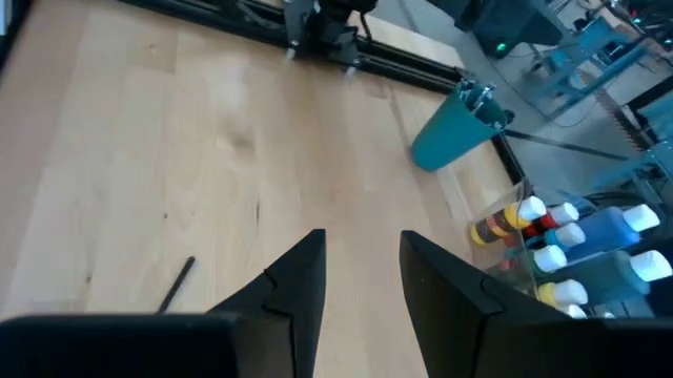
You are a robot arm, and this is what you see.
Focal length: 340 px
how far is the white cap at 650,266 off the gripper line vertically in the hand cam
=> down: 14.4 cm
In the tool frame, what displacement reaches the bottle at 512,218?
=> right: 21.8 cm, down: 13.7 cm, forward: 30.0 cm
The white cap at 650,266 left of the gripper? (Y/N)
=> N
